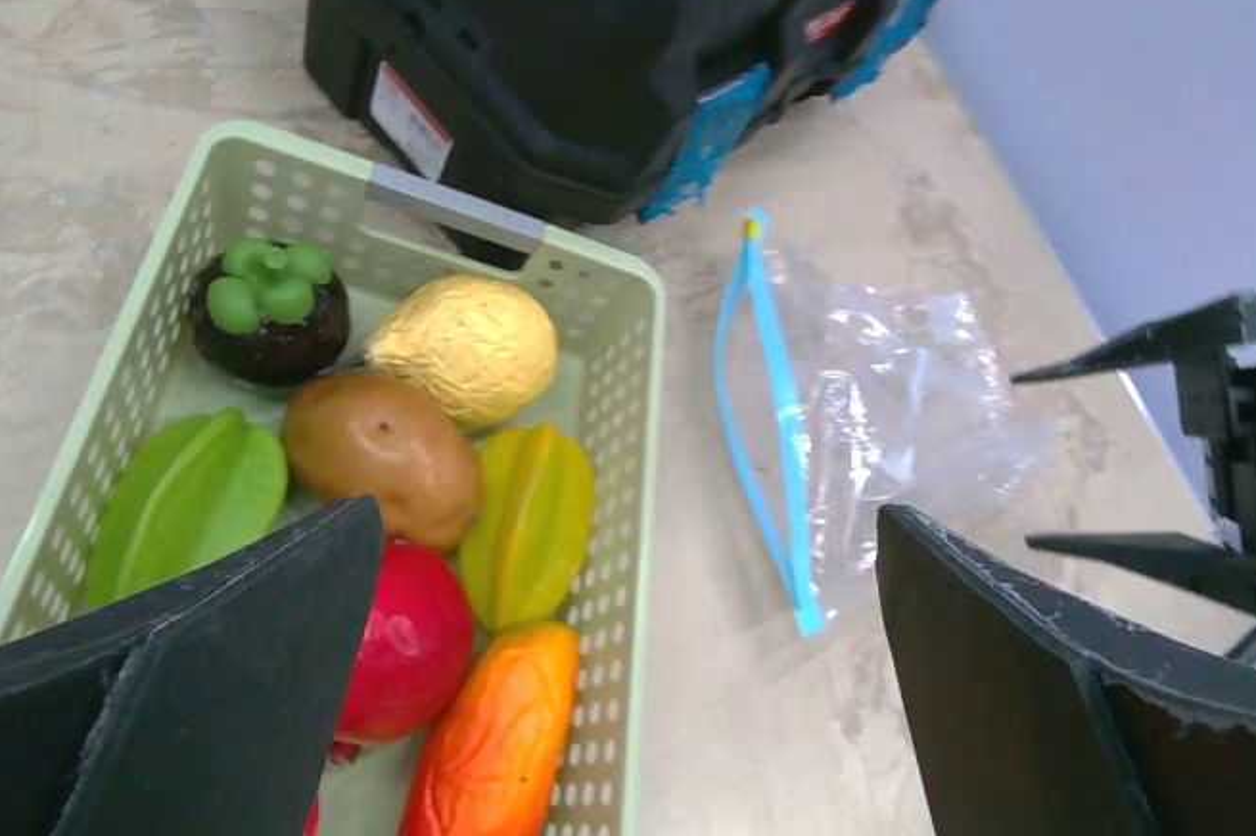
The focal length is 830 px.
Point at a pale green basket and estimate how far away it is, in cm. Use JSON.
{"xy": [275, 185], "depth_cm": 35.5}
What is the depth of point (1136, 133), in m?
0.750
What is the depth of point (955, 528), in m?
0.551
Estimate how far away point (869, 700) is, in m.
0.464
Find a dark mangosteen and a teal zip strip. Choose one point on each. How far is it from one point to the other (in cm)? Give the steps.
Dark mangosteen: at (269, 309), depth ≈ 32.9 cm
Teal zip strip: at (748, 280), depth ≈ 50.6 cm
Gap in the image plane ≈ 21.1 cm
Depth gap = 50.6 − 32.9 = 17.7 cm
Total distance = √(gap in the image plane² + depth gap²) = √(21.1² + 17.7²) = 27.5 cm
